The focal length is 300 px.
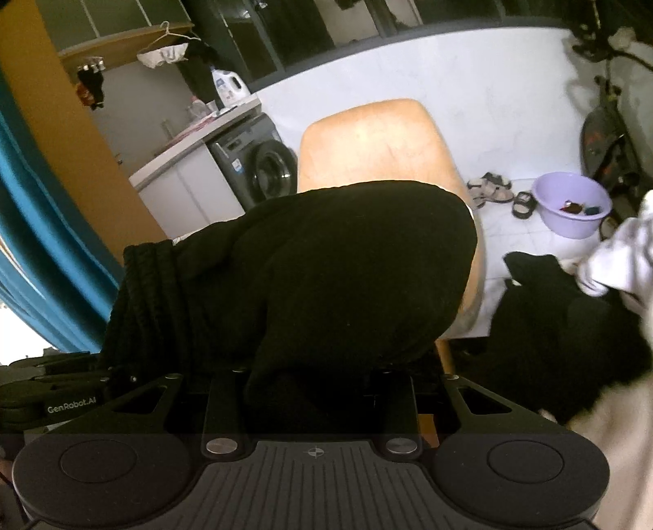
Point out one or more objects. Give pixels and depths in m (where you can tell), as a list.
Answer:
- white floor [505, 232]: 1.354 m
- garment [326, 268]
- lilac basin [571, 208]: 1.149 m
- tan chair [376, 142]: 0.816 m

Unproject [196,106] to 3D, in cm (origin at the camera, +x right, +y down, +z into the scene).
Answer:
(-84.6, -130.7, 186.2)

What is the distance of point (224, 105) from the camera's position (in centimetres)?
193.5

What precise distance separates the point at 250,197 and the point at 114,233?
967mm

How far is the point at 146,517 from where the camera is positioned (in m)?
0.035

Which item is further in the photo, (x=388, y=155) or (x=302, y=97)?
(x=302, y=97)

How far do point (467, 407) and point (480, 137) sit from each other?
1962 millimetres

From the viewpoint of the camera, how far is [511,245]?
128.1 cm

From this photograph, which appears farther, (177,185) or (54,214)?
(177,185)

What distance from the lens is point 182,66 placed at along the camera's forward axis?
5.512ft

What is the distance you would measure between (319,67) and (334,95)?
0.214m

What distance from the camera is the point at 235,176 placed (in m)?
1.648

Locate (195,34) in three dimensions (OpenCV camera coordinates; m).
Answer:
(-0.804, -1.733, 1.475)

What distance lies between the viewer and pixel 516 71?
3.576 feet

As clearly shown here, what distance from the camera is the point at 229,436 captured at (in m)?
0.061

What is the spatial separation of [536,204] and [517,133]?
454 millimetres

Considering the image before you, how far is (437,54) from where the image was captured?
124.1 cm

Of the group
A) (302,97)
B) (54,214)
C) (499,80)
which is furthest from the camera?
(302,97)
